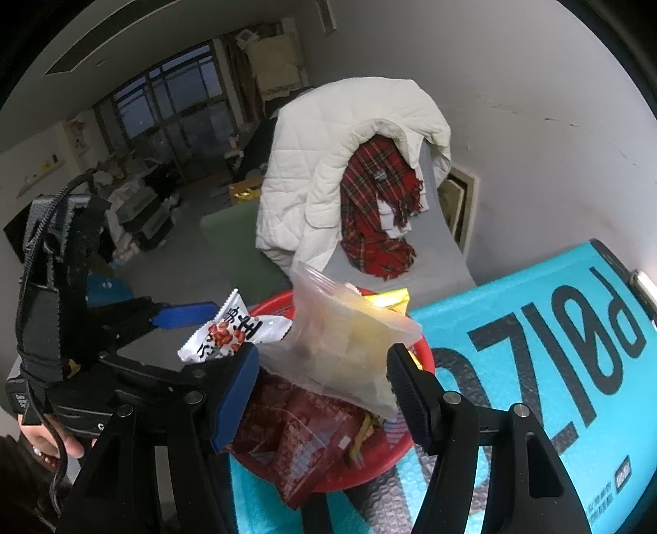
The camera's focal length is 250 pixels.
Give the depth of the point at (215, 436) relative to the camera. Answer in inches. 2.4 in
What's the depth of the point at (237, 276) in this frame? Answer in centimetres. 102.2 cm
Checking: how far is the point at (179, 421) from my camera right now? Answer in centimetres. 6.1 cm
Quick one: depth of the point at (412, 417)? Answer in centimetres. 7.8 cm
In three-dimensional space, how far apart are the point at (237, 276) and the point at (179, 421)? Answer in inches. 39.9 in
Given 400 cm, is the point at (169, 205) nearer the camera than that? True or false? True
